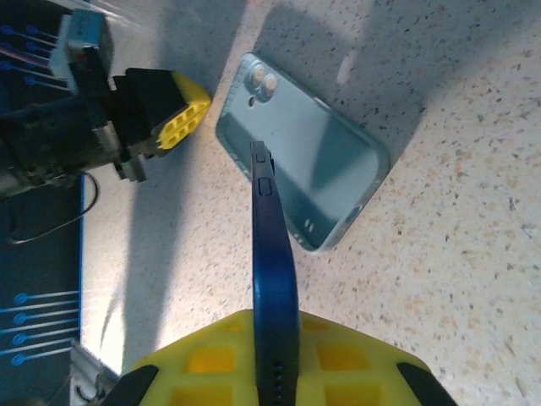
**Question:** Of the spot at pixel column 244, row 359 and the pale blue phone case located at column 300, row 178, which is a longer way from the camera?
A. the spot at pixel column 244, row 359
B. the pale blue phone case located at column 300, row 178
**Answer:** B

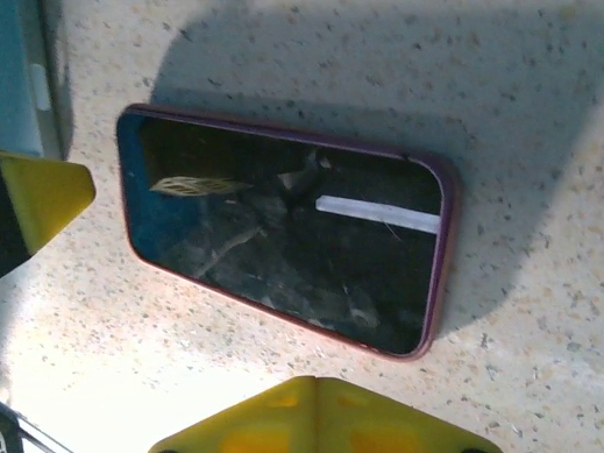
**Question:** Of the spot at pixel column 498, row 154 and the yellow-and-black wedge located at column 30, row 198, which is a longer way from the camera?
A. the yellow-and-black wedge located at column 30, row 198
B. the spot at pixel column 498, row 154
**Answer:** A

